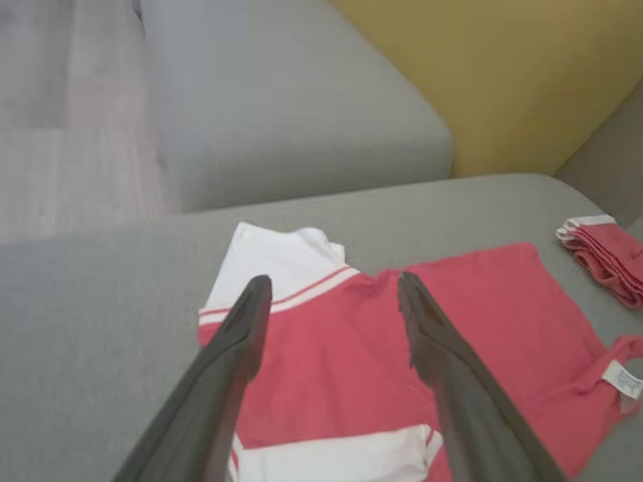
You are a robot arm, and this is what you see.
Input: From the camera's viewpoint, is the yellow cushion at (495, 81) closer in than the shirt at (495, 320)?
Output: No
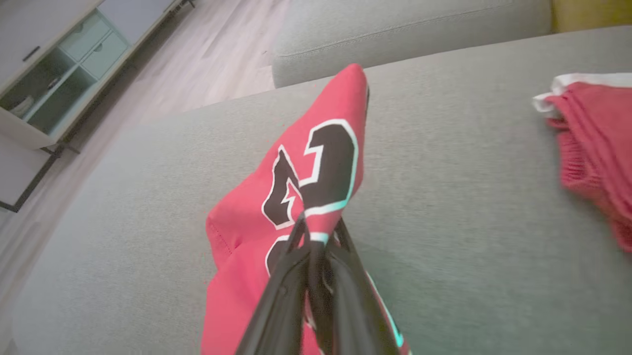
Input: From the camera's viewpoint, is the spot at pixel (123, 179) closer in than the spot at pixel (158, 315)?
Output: No
